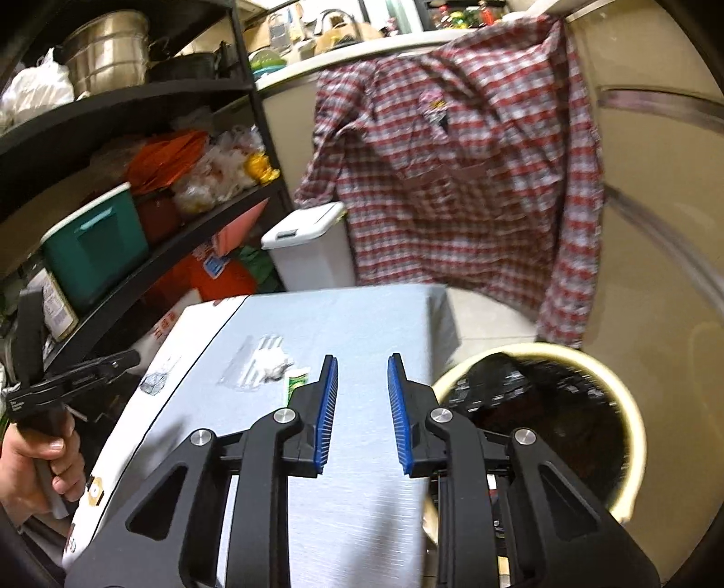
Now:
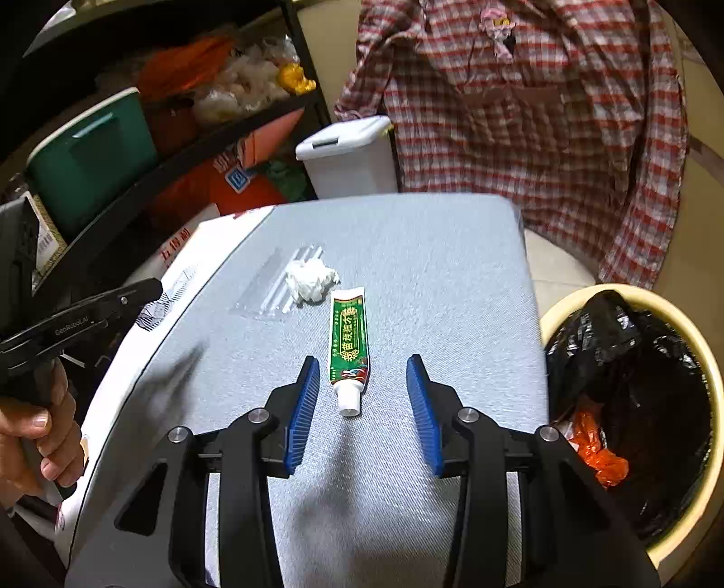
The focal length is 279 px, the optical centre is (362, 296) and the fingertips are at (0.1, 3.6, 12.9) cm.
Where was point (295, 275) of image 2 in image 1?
[260, 361]
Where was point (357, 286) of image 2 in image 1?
[305, 366]
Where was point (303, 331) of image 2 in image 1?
[269, 399]
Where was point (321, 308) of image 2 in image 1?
[280, 383]
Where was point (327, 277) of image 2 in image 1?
[284, 361]
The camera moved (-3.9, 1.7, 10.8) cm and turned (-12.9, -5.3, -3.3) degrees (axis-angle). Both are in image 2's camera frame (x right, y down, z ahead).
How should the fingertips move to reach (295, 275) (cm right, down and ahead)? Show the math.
In image 1: (260, 361)
Lens distortion: too large to triangulate
Estimated depth ≈ 23.3 cm
Right of the camera = (x − centre x) × depth / focal length = (295 − 362) × 23.3 / 279 = -5.6 cm
Down from the camera = (y − centre y) × depth / focal length = (275 − 296) × 23.3 / 279 = -1.8 cm
From the fingertips = (right, down, depth) − fingertips = (-5.6, -1.8, 23.3) − (0.1, 3.6, 12.9) = (-5.7, -5.4, 10.4) cm
Between the fingers? no
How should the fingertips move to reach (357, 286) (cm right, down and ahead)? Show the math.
In image 1: (305, 366)
Lens distortion: too large to triangulate
Estimated depth ≈ 24.5 cm
Right of the camera = (x − centre x) × depth / focal length = (357 − 362) × 24.5 / 279 = -0.4 cm
Down from the camera = (y − centre y) × depth / focal length = (286 − 296) × 24.5 / 279 = -0.9 cm
From the fingertips = (right, down, depth) − fingertips = (-0.4, -0.9, 24.5) − (0.1, 3.6, 12.9) = (-0.5, -4.5, 11.6) cm
Between the fingers? no
